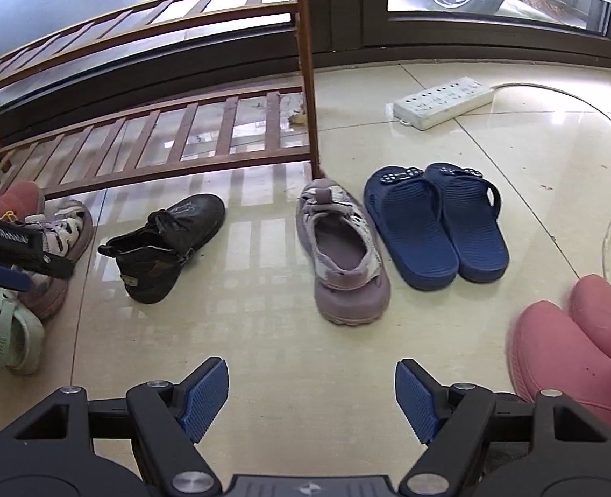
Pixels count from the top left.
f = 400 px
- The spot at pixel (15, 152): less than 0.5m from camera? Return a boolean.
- false
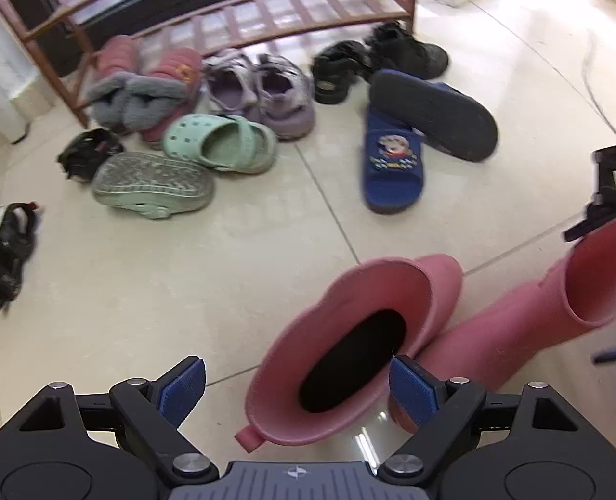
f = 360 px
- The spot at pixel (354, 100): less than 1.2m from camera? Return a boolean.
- true
